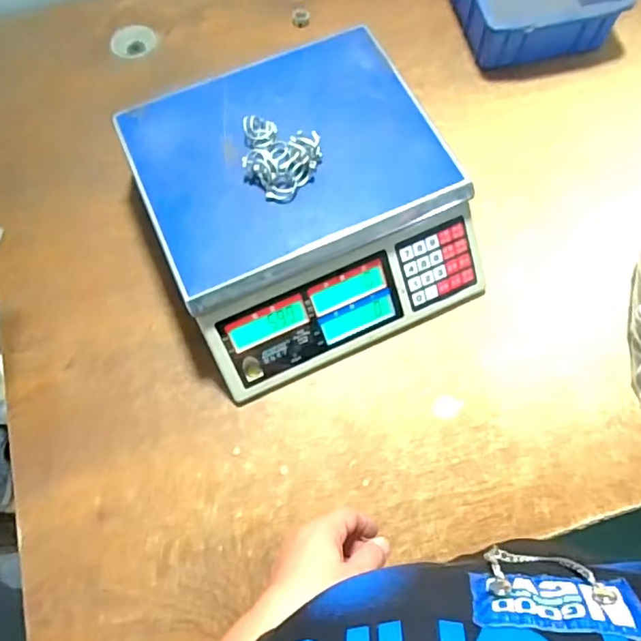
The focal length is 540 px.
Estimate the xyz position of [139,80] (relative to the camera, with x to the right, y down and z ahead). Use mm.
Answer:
(-225, -299, 675)

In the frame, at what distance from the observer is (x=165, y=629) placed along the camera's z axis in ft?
1.504

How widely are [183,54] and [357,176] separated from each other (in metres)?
0.343

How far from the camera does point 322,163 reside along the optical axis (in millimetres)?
510

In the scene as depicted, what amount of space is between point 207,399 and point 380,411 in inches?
6.65

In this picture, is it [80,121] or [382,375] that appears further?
[80,121]

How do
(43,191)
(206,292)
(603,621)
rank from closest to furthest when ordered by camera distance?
(603,621) < (206,292) < (43,191)

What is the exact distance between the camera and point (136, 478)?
0.501m

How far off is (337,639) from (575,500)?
389 millimetres

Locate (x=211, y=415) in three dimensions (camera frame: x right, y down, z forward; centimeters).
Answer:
(-10.5, 9.2, 52.3)

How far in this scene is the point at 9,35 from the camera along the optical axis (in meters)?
0.683

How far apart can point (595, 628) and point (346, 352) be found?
1.256 ft

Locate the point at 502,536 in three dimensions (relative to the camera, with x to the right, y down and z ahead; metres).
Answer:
(0.161, 0.191, 0.480)

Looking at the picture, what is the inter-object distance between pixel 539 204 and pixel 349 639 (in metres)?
0.548

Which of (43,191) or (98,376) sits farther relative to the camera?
(43,191)

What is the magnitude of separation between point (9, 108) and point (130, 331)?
0.328 metres

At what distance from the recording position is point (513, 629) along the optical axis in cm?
16.9

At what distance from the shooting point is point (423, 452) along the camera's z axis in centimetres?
50.6

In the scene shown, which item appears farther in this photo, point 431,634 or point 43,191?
point 43,191

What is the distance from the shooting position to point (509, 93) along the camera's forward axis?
654mm

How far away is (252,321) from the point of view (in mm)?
497

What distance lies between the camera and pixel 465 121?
646 mm

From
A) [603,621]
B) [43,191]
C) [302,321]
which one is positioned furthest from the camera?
[43,191]
